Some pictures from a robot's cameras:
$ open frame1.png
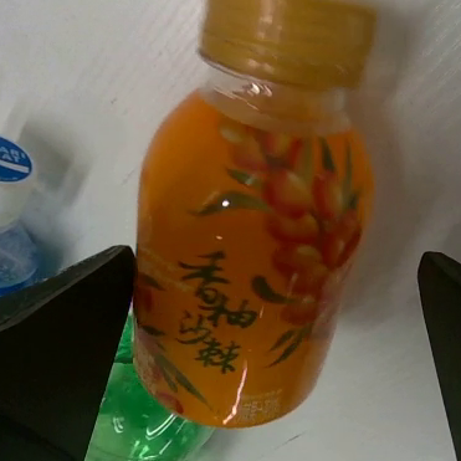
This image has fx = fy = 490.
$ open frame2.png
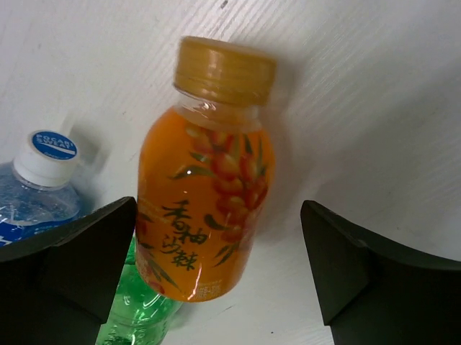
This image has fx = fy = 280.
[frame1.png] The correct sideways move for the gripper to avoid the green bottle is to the right.
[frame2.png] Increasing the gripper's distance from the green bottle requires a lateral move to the right.
